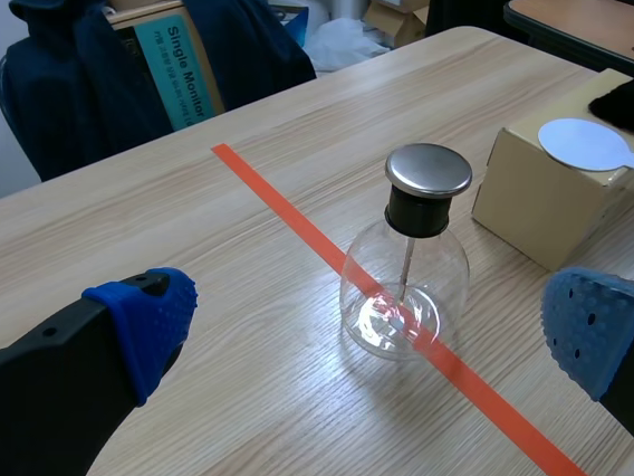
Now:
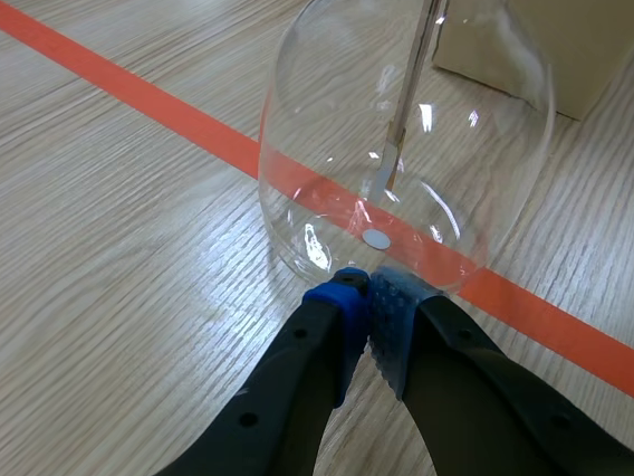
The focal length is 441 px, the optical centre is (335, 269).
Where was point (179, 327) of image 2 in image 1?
[293, 346]
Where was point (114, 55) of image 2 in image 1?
[290, 194]
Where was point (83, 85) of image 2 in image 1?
[271, 212]
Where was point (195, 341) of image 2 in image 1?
[299, 354]
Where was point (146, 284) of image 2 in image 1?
[283, 323]
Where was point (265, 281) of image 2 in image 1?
[336, 333]
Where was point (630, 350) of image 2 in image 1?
[514, 410]
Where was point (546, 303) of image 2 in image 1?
[477, 376]
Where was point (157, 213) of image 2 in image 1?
[294, 290]
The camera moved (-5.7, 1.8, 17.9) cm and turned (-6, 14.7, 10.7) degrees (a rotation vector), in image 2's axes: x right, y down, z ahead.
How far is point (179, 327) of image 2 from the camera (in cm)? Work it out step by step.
In image 1: (293, 346)
Lens distortion: small
With the camera's turn undone = (293, 346) rotated by (6, -14.7, -10.7) degrees = (187, 320)
Disparity in x = 187 - 179 = 8 px, too small to triangulate
Depth ≈ 15.7 cm
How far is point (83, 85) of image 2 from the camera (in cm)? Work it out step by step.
In image 1: (271, 212)
Lens distortion: small
With the camera's turn undone = (271, 212) rotated by (6, -14.7, -10.7) degrees = (131, 183)
Disparity in y = 183 - 85 = 98 px
Pixels from centre = 183 - 269 = -86 px
Depth = (focal length * move down - pixels from centre * move ahead) / disparity = (441 * 1.8 - (-86) * 17.9) / 98 = (793.8 - (-1539.4)) / 98 = 2333.2 / 98 = 23.8 cm
